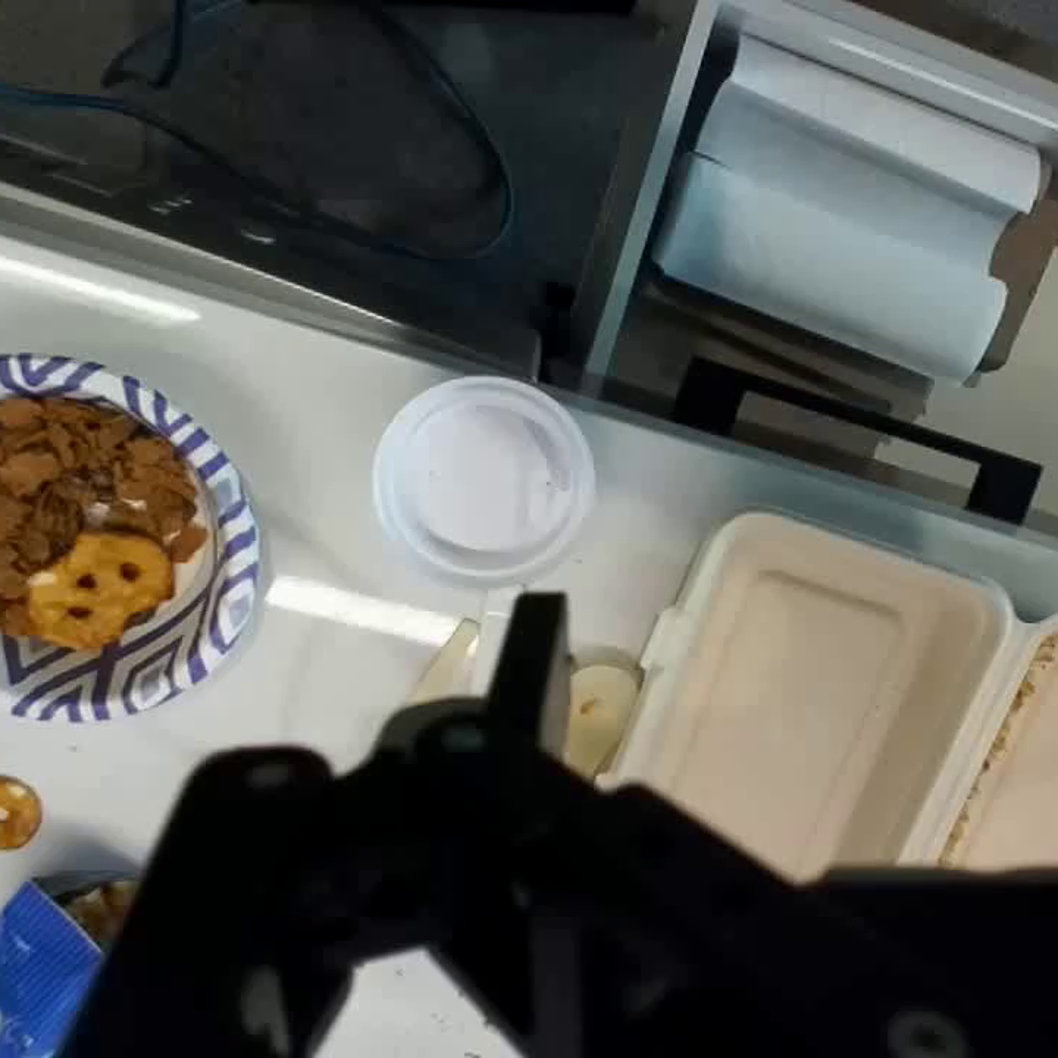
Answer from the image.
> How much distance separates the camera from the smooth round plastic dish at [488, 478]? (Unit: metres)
0.470 m
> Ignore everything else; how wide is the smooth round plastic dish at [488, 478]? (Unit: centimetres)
9.4 cm
